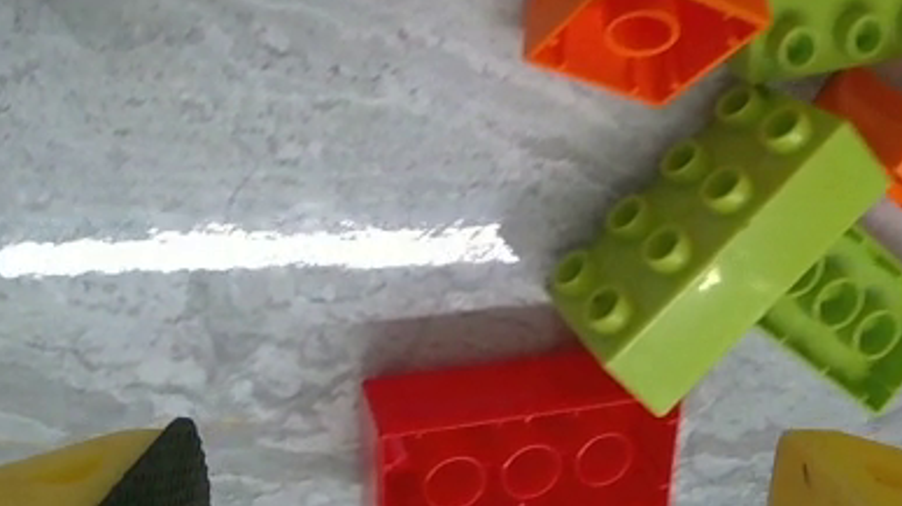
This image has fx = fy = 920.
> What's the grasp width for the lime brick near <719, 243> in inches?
1.3
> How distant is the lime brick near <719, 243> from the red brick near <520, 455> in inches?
2.3
